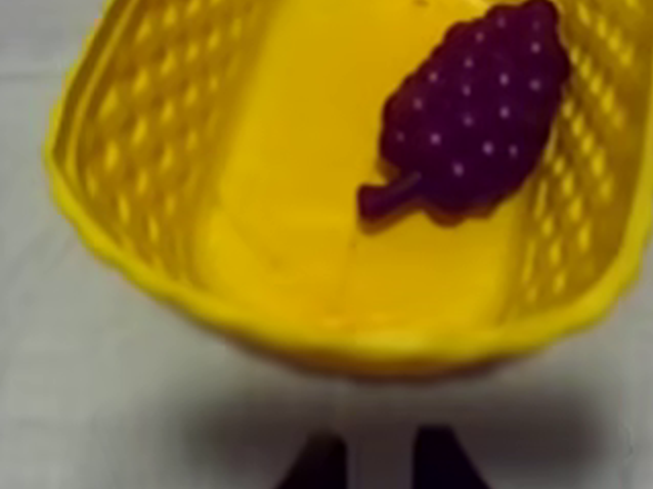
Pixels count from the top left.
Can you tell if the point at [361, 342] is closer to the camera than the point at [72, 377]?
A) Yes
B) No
A) Yes
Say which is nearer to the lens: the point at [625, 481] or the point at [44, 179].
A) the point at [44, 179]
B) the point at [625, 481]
B) the point at [625, 481]
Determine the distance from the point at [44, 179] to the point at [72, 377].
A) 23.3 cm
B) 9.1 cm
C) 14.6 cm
B) 9.1 cm
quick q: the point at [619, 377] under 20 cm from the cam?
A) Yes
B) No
B) No
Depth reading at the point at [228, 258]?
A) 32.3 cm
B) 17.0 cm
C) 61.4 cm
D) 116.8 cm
A) 32.3 cm
